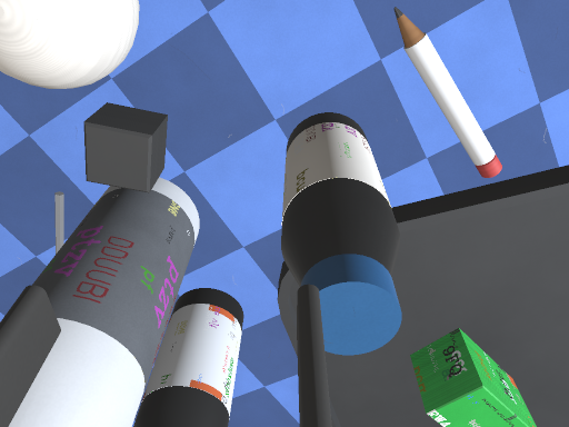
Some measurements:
Depth to the box located at (467,386), please. I need it in millimeters. A rough figure will do. -> It's 265mm away.
Depth to the block located at (125,147), please. I need it in millimeters. A rough figure will do. -> It's 205mm away.
Depth to point (51,359), please. I need it in millimeters. A rough figure will do. -> It's 139mm away.
Depth to the marker located at (448,97), please. I need it in millimeters. A rough figure will do. -> It's 208mm away.
